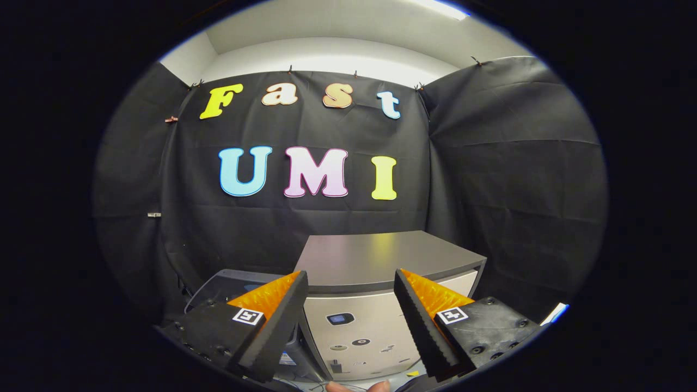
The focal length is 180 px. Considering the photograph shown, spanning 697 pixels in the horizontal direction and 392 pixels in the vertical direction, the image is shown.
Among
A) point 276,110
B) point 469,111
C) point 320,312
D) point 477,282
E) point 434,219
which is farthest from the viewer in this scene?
point 434,219

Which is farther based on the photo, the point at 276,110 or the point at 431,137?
the point at 431,137

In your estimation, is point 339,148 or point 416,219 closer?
point 339,148

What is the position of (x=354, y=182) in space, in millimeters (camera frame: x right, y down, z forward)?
(4, -140, 1020)

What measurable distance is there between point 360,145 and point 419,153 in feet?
1.334

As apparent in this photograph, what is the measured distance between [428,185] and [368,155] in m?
0.471

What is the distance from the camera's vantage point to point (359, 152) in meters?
1.029

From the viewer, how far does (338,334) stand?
25.1 centimetres

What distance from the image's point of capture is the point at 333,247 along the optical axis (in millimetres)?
428

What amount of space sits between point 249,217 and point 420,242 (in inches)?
32.65

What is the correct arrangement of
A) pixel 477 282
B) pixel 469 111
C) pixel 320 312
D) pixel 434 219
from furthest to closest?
pixel 434 219, pixel 469 111, pixel 477 282, pixel 320 312

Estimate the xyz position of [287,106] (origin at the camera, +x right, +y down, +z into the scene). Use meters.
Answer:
(-0.407, -0.678, 0.890)

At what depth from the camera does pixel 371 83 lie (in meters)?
1.040

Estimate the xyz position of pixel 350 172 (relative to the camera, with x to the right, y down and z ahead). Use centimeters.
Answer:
(-1.5, -20.5, 101.5)

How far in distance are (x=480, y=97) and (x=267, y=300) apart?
1173mm

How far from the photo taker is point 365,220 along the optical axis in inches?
40.76

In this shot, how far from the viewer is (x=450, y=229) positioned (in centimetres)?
101.1

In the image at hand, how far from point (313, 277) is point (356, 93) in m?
1.259

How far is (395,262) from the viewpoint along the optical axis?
1.118 ft

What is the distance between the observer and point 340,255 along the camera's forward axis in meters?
0.372

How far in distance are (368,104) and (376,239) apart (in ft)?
3.406

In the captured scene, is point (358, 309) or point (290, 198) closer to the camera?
point (358, 309)

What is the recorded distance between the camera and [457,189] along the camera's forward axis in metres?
0.962
